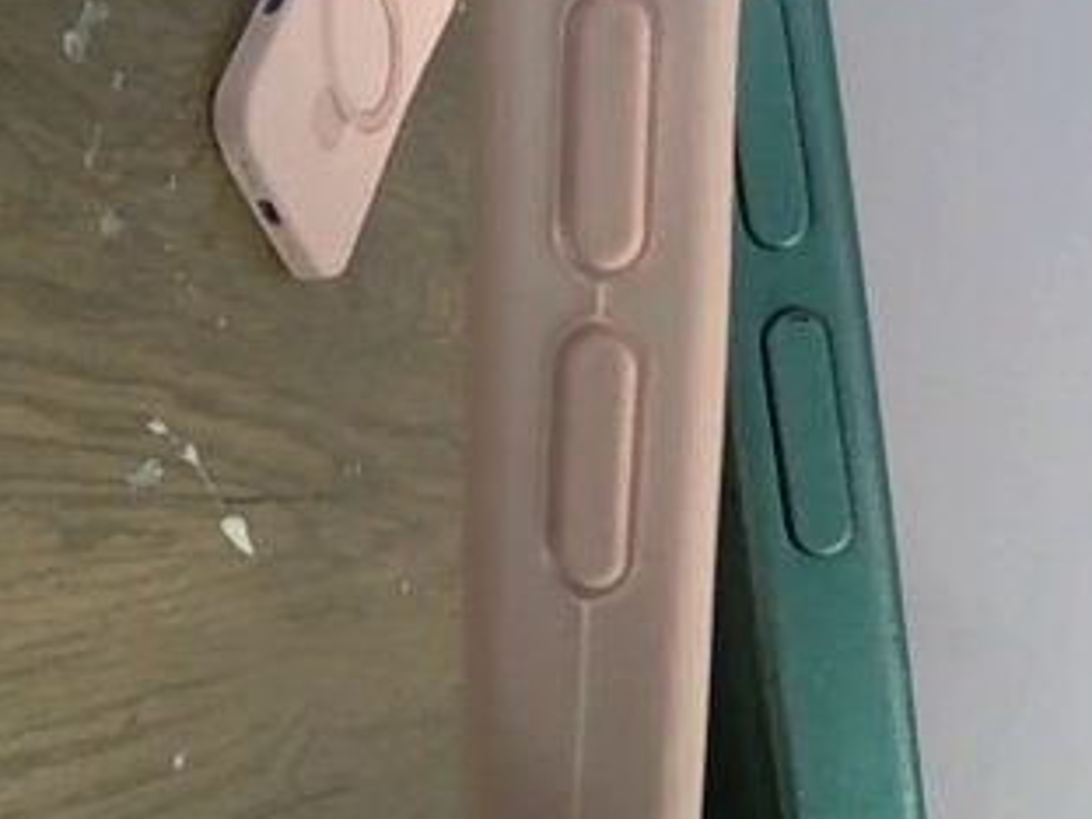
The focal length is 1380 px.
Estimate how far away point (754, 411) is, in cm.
7.3
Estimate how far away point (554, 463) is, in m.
0.061
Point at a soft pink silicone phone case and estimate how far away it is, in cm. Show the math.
Location: (600, 372)
Edges: (471, 509), (716, 511)
Span in the image = √((716 − 471)² + (511 − 509)²) = 245 px
Physical span ≈ 1.1 cm
Depth = focal length × physical span ÷ span in the image = 1380 × 1.1 ÷ 245 = 6.2 cm
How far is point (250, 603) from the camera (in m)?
0.427
